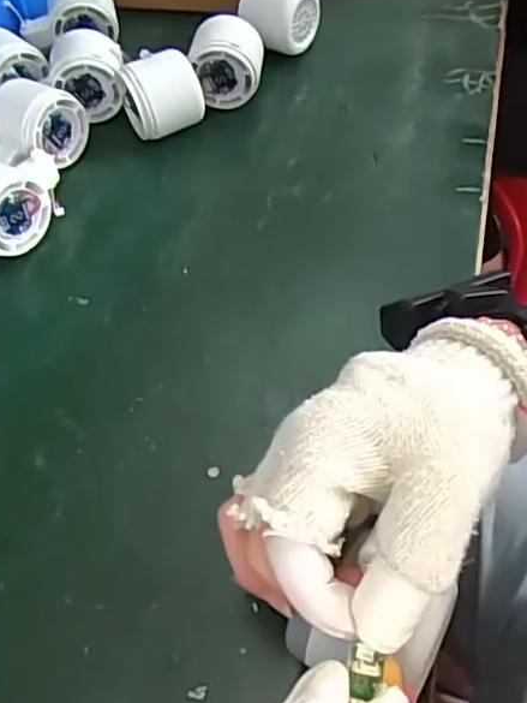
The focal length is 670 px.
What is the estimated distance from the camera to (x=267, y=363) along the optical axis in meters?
0.407

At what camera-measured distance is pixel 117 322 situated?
43.1cm

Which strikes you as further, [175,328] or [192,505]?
[175,328]

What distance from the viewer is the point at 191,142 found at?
0.532m

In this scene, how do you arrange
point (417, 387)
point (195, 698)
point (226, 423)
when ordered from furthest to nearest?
1. point (226, 423)
2. point (195, 698)
3. point (417, 387)

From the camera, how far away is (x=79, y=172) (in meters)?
0.530

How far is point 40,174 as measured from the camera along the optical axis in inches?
19.14

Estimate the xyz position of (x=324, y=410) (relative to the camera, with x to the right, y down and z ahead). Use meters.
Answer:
(0.023, 0.021, 0.251)

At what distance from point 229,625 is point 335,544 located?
10.5 cm

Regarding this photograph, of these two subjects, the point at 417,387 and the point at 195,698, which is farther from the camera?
the point at 195,698

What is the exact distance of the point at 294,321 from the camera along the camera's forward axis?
0.420 meters

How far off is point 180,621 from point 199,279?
0.700ft

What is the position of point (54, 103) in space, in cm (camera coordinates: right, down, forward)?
(-15.5, -18.5, 49.3)

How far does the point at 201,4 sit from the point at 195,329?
0.405 meters

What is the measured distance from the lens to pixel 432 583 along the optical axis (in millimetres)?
218

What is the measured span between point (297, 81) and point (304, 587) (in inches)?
18.28

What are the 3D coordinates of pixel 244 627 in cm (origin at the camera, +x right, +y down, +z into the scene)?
(-0.8, 12.6, 31.9)

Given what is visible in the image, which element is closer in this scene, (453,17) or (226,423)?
(226,423)

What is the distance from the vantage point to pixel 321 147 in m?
0.511

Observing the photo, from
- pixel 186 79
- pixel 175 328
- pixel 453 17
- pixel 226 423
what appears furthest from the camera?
pixel 453 17

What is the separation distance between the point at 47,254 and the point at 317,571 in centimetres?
33.4

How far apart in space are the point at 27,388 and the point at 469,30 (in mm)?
499

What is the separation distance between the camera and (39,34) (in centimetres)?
61.0
